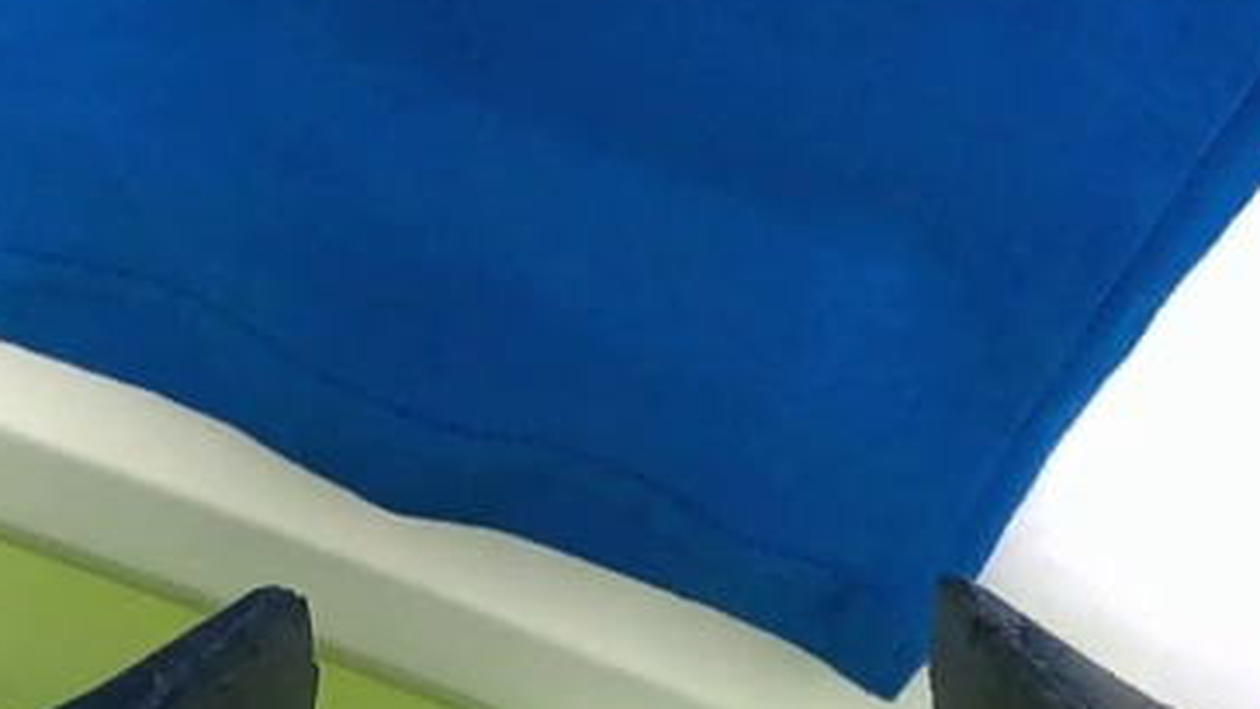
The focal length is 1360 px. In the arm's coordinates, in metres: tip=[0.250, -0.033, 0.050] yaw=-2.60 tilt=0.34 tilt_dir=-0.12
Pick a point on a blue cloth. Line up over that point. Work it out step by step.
Blue cloth: at (631, 81)
Spot straight below the gripper: (692, 429)
Error right in the picture: about -0.008 m
Error up in the picture: about 0.047 m
Picture right, in the arm's axes = (cos(yaw), sin(yaw)) = (cos(-2.60), sin(-2.60)) = (-0.857, -0.516)
Picture up, in the arm's axes = (-sin(yaw), cos(yaw)) = (0.516, -0.857)
Move = error right * picture right + error up * picture up = -0.008 * (-0.857, -0.516) + 0.047 * (0.516, -0.857) = (0.031, -0.036) m
Target = tip + move = (0.250, -0.033) + (0.031, -0.036) = (0.281, -0.069) m
Distance to move = sqrt(0.031^2 + (-0.036)^2) = 0.048 m
Already lined up (within 0.02 m)? 0.048 >= 0.02, so no
